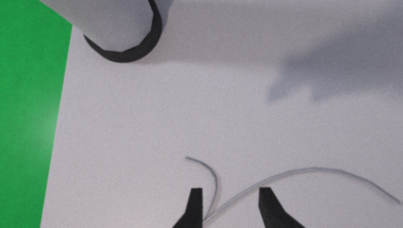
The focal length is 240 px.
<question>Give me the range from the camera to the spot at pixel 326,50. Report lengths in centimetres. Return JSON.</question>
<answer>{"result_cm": 27.0}</answer>
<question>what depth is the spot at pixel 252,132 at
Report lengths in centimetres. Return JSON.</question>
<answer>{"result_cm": 26.1}</answer>
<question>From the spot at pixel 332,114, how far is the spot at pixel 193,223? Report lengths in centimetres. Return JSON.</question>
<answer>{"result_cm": 21.4}</answer>
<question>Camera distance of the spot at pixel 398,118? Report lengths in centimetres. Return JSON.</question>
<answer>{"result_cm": 25.3}</answer>
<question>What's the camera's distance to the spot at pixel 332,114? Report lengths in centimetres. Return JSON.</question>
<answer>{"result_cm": 25.8}</answer>
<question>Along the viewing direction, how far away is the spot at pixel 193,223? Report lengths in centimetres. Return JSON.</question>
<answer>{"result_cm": 10.8}</answer>
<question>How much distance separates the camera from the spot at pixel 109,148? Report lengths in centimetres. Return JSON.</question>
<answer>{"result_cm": 26.8}</answer>
